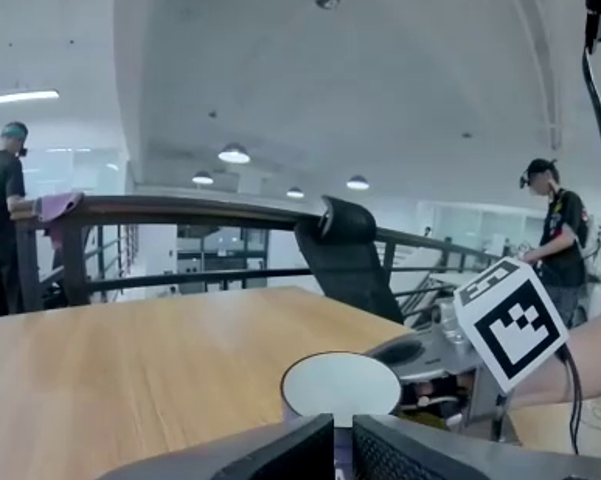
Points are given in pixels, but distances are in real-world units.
* **range the point at [179, 118] to the point at [491, 107]:** 4.8 meters
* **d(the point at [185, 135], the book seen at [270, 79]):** not in this picture
* **depth at the point at [446, 146]:** 3.9 meters
* **the railing seen at [194, 215] z distance from camera:** 0.7 meters
